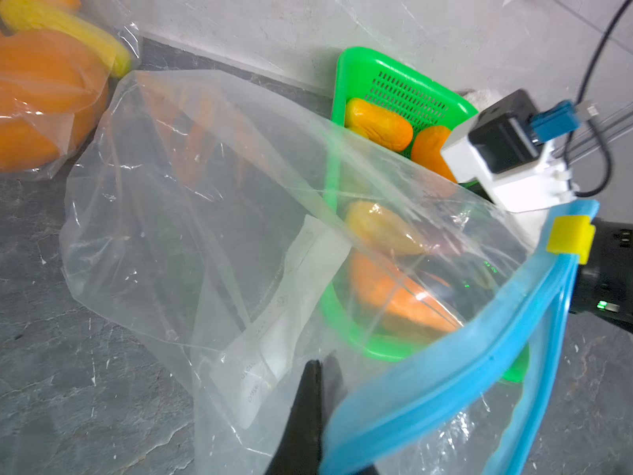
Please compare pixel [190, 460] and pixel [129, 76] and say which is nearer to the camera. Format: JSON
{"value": "pixel [190, 460]"}

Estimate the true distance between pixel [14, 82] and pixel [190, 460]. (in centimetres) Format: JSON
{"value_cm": 29.0}

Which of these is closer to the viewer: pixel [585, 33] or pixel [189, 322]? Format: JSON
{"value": "pixel [189, 322]"}

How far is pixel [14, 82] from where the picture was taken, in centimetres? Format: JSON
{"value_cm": 18.5}

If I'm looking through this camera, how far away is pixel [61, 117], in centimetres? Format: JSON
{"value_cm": 20.4}

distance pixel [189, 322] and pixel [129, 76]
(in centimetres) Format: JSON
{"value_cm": 25.5}

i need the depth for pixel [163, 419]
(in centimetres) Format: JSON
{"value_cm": 22.0}

